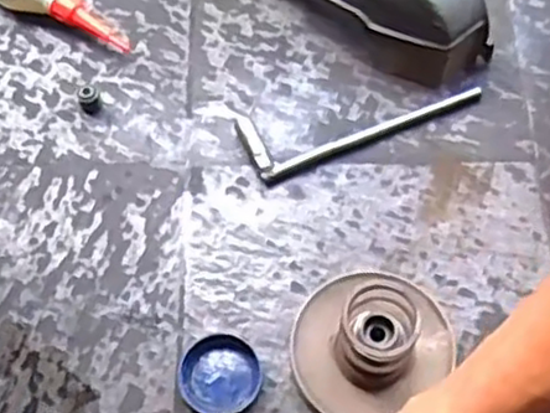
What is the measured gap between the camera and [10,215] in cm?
68.9

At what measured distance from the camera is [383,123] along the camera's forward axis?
711mm

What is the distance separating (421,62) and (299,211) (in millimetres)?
177

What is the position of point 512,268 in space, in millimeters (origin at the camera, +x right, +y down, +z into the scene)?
(189, 49, 663)

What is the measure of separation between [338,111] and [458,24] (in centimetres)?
12.5

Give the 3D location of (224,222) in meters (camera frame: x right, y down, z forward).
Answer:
(-0.041, 0.013, 0.684)

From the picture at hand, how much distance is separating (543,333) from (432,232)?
273mm

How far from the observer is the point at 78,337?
644mm

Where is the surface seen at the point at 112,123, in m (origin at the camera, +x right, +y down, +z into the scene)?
(-0.142, -0.073, 0.725)

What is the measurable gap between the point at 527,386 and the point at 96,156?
0.43 m

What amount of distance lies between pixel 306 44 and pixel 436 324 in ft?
0.94

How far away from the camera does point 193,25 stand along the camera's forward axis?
0.77 m

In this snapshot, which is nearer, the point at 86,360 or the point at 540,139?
the point at 86,360

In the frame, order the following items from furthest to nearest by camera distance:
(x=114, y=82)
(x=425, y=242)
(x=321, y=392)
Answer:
(x=114, y=82)
(x=425, y=242)
(x=321, y=392)

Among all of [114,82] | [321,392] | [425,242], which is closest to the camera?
[321,392]

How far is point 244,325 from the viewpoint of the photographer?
64.7 cm

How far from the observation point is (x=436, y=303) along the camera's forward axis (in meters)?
0.65

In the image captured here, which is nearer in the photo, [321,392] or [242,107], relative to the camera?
[321,392]

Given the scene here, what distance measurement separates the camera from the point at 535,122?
2.359 ft

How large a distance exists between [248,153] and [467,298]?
0.22 m

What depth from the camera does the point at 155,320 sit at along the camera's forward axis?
650 mm

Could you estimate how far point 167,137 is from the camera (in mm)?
720
